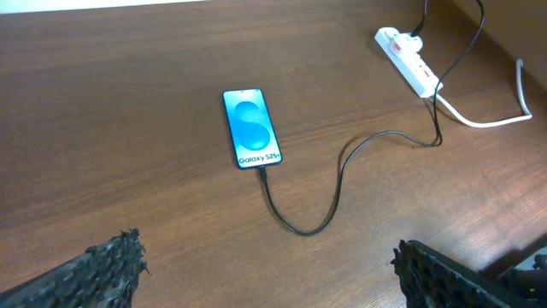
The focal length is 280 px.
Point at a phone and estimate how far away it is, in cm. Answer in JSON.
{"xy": [257, 149], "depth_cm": 46.3}
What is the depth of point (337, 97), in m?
0.575
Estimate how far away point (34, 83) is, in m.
0.448
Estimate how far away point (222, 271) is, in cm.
37.1
